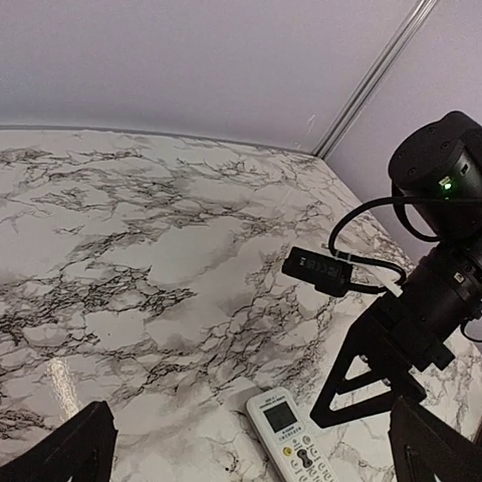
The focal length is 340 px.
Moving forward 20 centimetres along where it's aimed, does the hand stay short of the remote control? nope
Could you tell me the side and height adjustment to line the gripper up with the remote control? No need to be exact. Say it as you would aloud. right four centimetres; down eighteen centimetres
